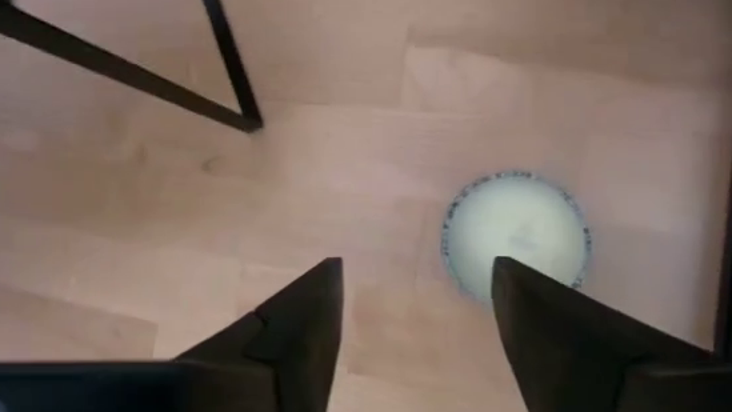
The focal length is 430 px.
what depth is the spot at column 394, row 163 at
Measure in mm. 238
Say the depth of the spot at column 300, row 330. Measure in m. 0.068
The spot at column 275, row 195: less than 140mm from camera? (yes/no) no
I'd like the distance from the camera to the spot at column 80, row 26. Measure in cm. 31.1
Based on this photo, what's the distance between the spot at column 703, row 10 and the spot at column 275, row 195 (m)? 0.240
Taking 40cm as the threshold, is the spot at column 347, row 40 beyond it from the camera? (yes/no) no
